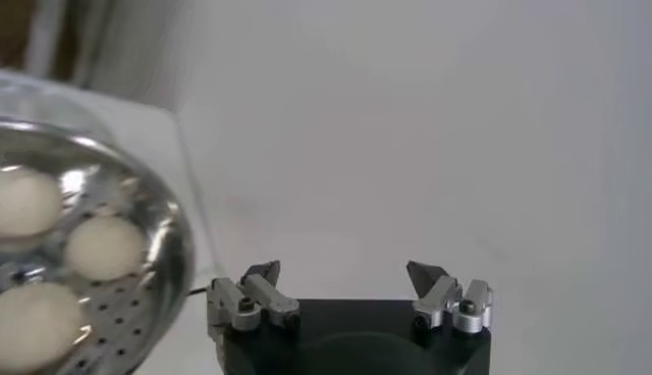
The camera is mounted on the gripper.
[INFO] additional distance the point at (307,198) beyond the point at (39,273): 15 cm
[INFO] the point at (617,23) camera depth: 27 cm
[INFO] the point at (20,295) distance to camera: 29 cm
